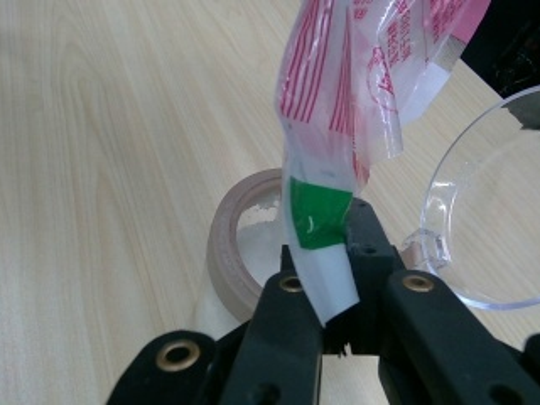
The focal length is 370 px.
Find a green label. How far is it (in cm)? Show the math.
Pixel: (321, 203)
Opposite edges: (309, 249), (321, 186)
Apparent size = √((321 − 309)² + (249 − 186)²) = 64 px
Physical size ≈ 1.4 cm
Depth = focal length × physical size ÷ apparent size = 370 × 1.4 ÷ 64 = 8.1 cm
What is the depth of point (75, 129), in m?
0.268
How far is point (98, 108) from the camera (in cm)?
28.7
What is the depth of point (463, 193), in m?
0.157
